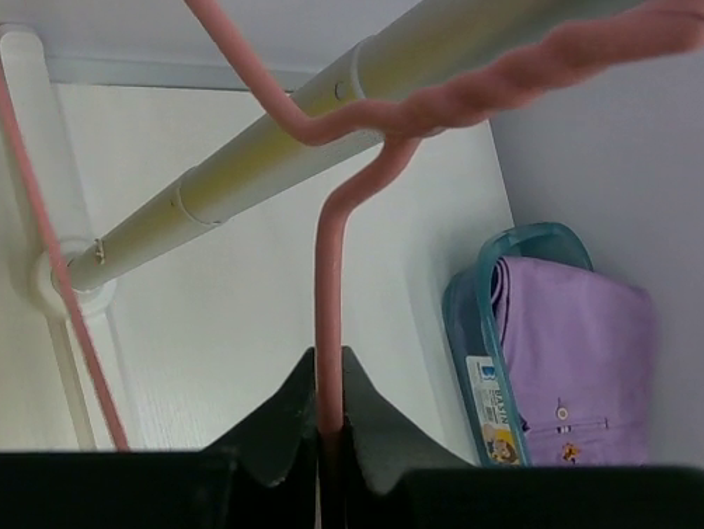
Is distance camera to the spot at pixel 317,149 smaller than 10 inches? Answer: yes
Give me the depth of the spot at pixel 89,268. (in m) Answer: 0.311 metres
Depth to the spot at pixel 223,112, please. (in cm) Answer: 51.7 centimetres
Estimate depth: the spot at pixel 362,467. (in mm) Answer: 70 millimetres
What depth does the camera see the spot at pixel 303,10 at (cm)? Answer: 48.2 centimetres
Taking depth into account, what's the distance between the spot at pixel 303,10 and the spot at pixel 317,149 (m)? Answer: 0.393 metres
